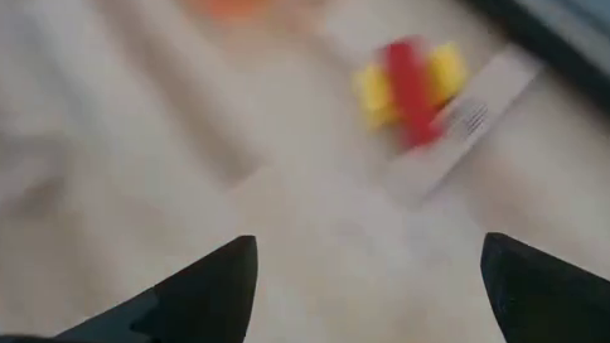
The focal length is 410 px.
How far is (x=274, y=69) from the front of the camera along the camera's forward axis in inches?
12.47

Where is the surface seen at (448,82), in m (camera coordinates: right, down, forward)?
(0.093, -0.057, 0.261)

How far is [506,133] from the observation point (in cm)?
26.9

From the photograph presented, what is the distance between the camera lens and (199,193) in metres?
0.292

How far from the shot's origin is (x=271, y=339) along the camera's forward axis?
0.820ft

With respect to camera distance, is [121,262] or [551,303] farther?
[121,262]

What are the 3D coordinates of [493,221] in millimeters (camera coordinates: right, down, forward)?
(120, 32, 252)

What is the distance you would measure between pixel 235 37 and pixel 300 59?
59mm

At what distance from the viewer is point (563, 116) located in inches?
10.49

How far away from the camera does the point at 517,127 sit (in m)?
0.269

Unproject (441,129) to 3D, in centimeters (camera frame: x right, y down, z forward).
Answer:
(8.8, -2.7, 25.7)

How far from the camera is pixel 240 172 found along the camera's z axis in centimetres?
29.2

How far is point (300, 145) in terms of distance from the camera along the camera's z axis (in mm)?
291

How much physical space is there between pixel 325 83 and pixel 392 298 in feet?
0.521

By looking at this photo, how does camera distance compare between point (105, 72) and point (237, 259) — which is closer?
point (237, 259)

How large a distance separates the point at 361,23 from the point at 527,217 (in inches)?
7.35

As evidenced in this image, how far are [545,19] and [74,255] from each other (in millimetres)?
366

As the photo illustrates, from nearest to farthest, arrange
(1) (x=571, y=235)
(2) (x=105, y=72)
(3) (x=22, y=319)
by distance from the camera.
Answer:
1. (1) (x=571, y=235)
2. (3) (x=22, y=319)
3. (2) (x=105, y=72)

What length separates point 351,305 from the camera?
249 millimetres

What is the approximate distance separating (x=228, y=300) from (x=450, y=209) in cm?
20.4

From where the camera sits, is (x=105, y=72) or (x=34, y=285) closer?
(x=34, y=285)

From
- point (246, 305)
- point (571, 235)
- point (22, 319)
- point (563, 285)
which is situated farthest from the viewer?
point (22, 319)

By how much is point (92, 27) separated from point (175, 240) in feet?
0.683
